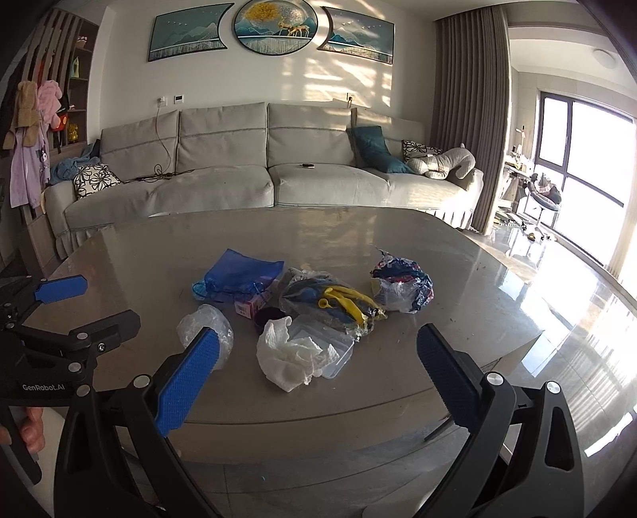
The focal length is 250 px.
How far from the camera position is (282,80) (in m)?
1.716

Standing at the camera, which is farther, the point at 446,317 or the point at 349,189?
the point at 349,189

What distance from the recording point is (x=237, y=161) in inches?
66.23

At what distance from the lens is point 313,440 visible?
0.204 m

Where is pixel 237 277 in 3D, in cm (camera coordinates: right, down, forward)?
(-13.2, 2.4, 38.6)

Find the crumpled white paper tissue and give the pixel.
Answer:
(289, 356)

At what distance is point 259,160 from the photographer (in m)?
1.736

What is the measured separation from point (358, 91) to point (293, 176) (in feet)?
4.547

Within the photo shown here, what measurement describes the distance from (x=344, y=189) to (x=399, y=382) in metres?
1.312

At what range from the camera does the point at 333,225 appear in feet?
2.293

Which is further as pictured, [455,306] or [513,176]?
[513,176]

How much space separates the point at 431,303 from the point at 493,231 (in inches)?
94.19

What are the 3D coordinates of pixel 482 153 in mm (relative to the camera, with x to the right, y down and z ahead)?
(1495, -999, 1692)

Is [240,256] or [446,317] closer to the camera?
[446,317]

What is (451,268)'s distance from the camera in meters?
0.524

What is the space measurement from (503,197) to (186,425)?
3935mm

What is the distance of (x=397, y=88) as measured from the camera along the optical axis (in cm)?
196.7

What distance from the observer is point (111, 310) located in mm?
316
